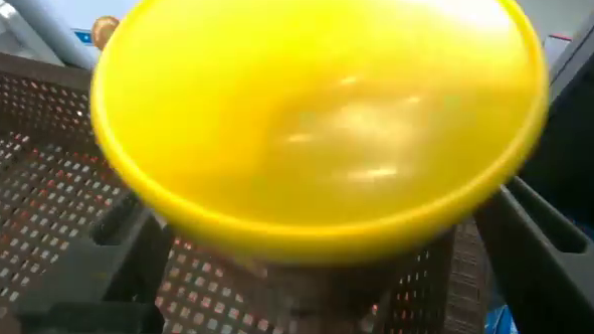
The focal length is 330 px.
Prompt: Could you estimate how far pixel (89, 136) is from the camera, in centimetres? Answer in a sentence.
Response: The distance from the camera to pixel (89, 136) is 29.9 cm.

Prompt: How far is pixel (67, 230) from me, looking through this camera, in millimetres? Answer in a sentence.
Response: The range from the camera to pixel (67, 230) is 277 mm.

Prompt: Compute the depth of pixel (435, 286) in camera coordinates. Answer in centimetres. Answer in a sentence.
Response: The range from the camera to pixel (435, 286) is 16.8 cm.

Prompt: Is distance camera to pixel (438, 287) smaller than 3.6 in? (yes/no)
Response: no

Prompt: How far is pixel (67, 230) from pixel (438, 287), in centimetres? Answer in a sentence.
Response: Going straight from pixel (67, 230) to pixel (438, 287) covers 28.8 cm.

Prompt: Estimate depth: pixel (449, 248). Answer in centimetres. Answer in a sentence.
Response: In this image, the depth of pixel (449, 248) is roughly 16.9 cm.

